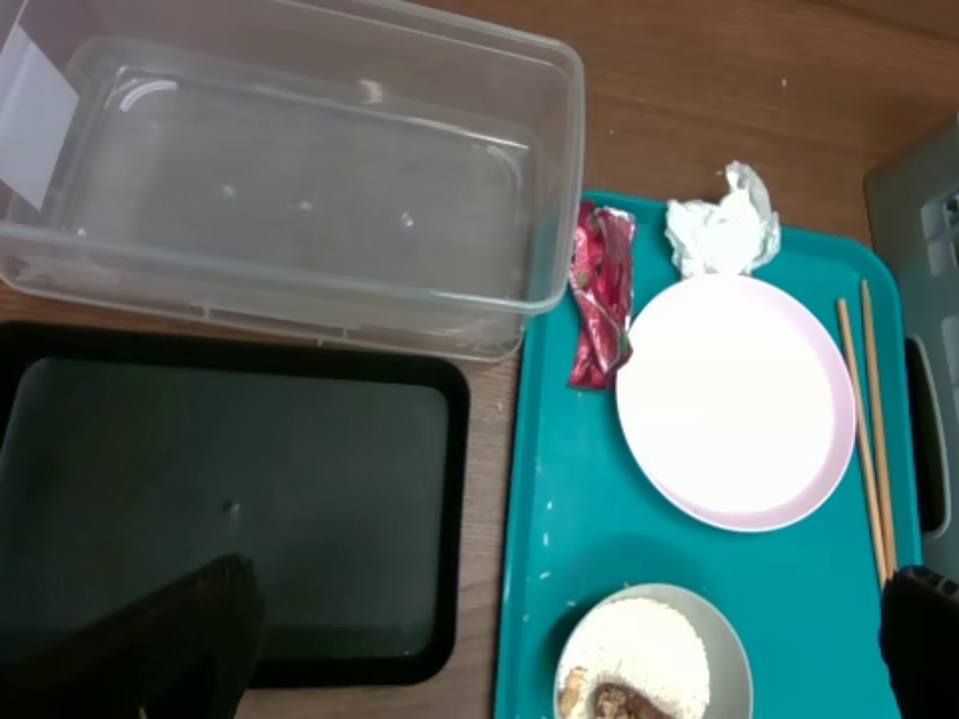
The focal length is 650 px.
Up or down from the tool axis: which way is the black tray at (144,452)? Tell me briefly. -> Move the gripper down.
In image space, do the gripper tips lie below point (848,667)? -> No.
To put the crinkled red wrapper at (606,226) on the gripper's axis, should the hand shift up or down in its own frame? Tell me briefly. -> Shift down.
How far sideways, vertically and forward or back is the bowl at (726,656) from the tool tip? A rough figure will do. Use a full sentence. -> In the tool frame, the bowl at (726,656) is offset from the fingertips by 9 centimetres to the right, 27 centimetres down and 21 centimetres forward.
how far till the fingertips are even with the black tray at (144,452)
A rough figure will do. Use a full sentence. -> Moving straight along its axis, the tool tip reaches the level of the black tray after 25 centimetres.
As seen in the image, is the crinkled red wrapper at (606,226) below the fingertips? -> No.
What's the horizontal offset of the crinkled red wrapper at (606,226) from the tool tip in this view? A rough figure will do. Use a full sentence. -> The horizontal offset in the image from the tool tip to the crinkled red wrapper is 2 centimetres to the right.
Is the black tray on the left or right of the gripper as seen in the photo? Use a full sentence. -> Horizontally, the black tray is offset from the gripper to the left.
